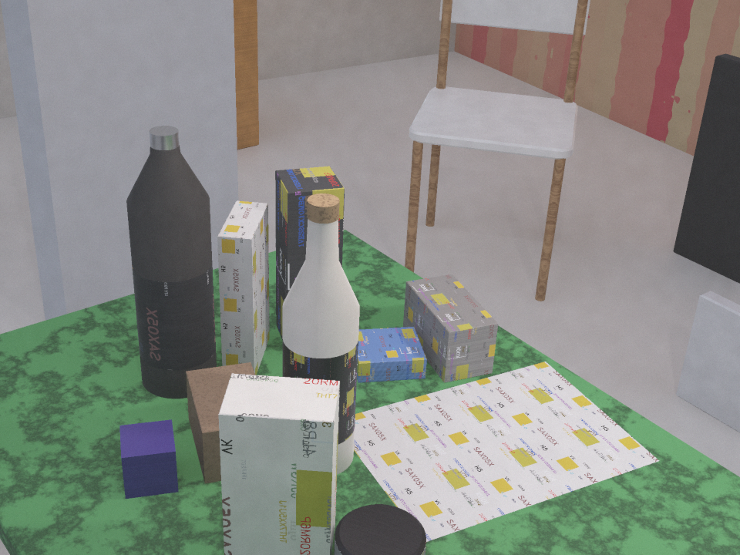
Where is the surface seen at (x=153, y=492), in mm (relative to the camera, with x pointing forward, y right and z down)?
(988, -218, 216)

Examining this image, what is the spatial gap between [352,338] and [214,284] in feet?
1.496

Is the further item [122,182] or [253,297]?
[122,182]

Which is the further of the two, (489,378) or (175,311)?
(489,378)

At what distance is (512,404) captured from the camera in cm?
115.1

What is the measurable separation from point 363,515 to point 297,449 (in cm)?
12.6

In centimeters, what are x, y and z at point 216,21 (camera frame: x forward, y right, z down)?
(233.8, -36.5, -61.1)

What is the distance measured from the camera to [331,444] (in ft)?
2.757

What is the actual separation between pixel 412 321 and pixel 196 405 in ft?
1.112

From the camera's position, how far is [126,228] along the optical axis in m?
2.420

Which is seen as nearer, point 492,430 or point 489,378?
point 492,430

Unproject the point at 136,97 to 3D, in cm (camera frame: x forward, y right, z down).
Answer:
(228.9, -54.6, -42.0)

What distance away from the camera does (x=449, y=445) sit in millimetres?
1078

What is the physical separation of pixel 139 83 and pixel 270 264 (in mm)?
1034

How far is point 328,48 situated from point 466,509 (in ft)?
12.379

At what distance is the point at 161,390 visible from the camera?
112.9 cm

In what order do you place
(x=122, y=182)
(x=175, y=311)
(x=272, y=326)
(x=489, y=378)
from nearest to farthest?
(x=175, y=311)
(x=489, y=378)
(x=272, y=326)
(x=122, y=182)

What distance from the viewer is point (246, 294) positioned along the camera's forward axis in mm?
1113

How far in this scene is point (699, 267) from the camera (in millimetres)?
2993

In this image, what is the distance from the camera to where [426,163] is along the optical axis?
3.632 meters

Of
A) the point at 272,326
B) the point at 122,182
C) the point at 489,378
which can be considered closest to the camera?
the point at 489,378

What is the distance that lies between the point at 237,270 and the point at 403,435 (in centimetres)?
26.2

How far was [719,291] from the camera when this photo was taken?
2867mm
